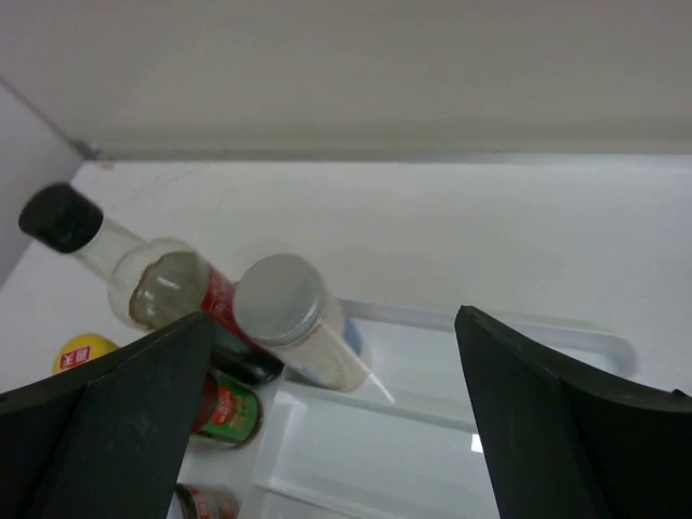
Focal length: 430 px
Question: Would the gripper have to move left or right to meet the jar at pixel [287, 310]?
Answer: left

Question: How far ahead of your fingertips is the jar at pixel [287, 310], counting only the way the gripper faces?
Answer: 6.1 centimeters

